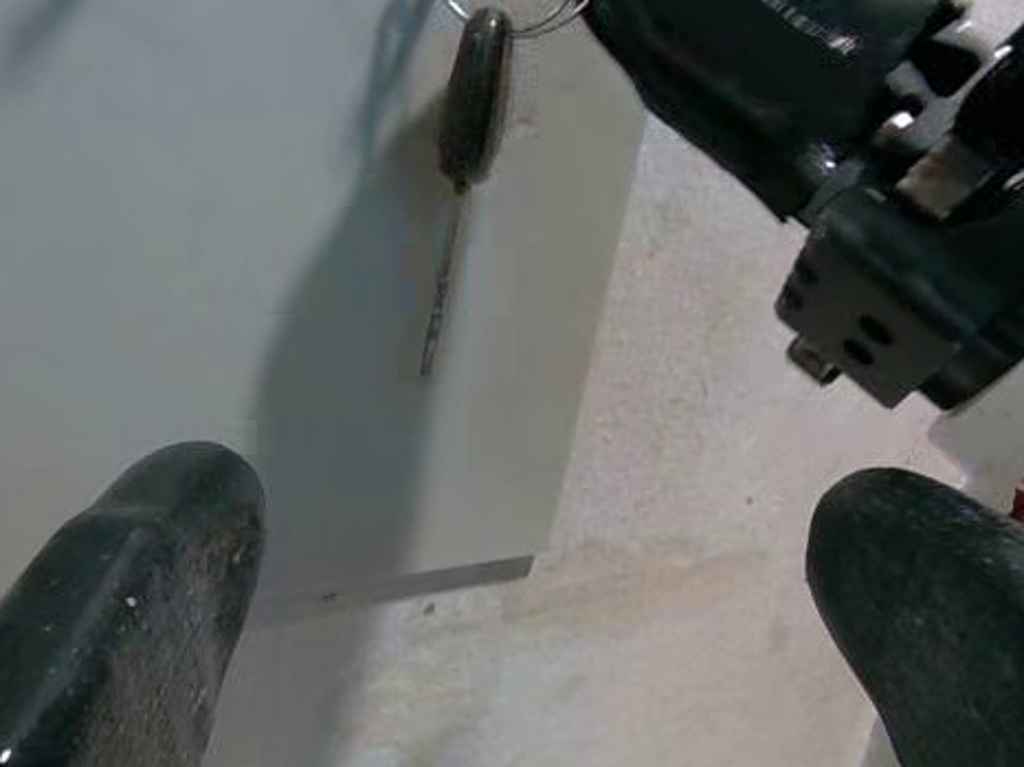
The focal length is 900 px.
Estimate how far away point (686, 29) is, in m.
0.151
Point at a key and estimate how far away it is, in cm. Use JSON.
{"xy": [475, 99], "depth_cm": 18.8}
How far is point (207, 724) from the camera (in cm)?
8.7
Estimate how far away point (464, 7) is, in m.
0.199
